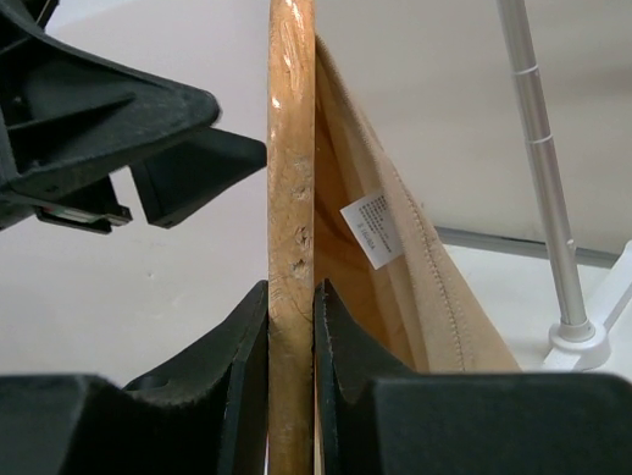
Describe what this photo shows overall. A gripper with dark jaws is at the bottom, with a shiny brown wooden-looking strip running vertically between them. Behind it is a piece of tan fabric with a stitched edge and a printed tag, set against pale surfaces. Another black, pointed mechanical-looking part reaches in from the upper left, and a slim pole stands on the right.
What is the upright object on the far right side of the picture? A metal pole on a white base
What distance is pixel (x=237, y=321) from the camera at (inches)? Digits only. 4
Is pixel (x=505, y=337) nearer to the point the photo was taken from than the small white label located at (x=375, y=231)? No
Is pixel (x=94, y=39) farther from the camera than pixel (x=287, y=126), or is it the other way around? pixel (x=94, y=39)
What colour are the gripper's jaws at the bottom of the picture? The gripper's jaws are black.
